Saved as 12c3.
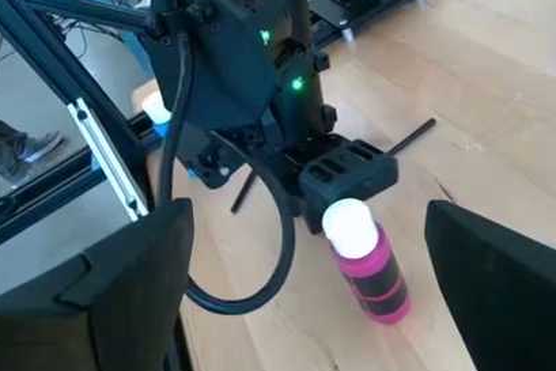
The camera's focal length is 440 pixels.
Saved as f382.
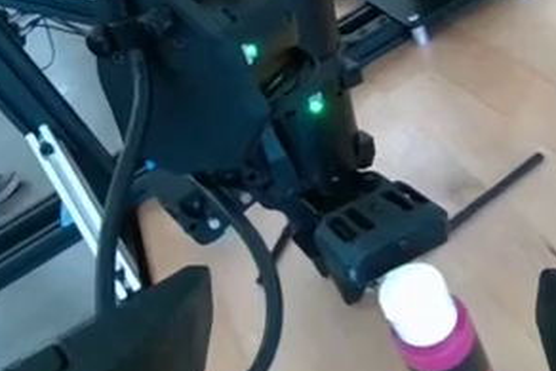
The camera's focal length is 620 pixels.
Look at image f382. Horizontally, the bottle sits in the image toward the right.
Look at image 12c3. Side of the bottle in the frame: right.
